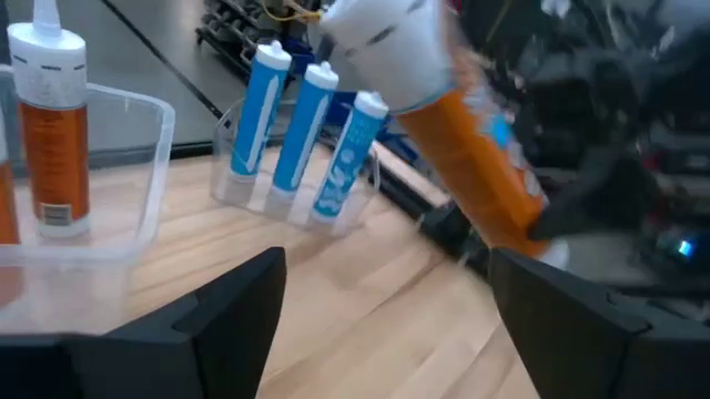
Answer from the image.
- nearer the camera? the spot at pixel (114,307) or the spot at pixel (538,375)
A: the spot at pixel (538,375)
B: the spot at pixel (114,307)
- A
- Give the depth of the spot at pixel (168,83) relative to the camera.
A: 410.5 centimetres
B: 252.9 centimetres
C: 96.0 centimetres
D: 155.9 centimetres
- B
- Is the spot at pixel (480,116) in front of the spot at pixel (495,227), as seen from the camera?
A: Yes
B: No
- A
